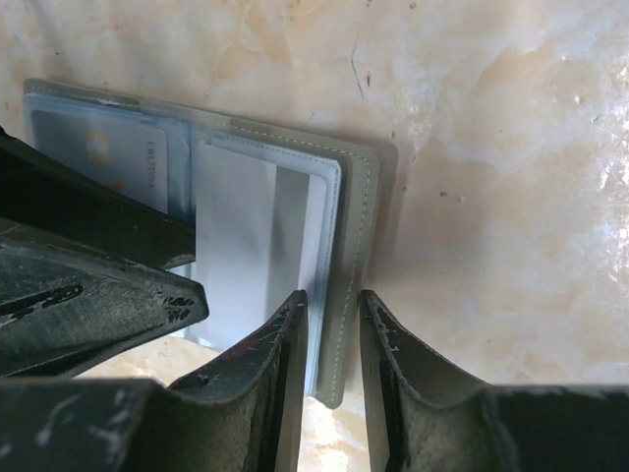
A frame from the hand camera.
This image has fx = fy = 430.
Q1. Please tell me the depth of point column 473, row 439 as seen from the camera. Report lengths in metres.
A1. It's roughly 0.039 m from the lens.

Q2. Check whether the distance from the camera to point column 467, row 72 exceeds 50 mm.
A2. Yes

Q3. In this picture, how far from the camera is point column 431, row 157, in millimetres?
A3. Estimated at 133 mm.

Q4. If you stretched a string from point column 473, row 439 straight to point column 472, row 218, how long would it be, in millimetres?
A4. 104 mm or so.

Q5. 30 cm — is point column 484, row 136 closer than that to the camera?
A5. Yes

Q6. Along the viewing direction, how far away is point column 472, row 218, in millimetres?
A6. 133 mm.

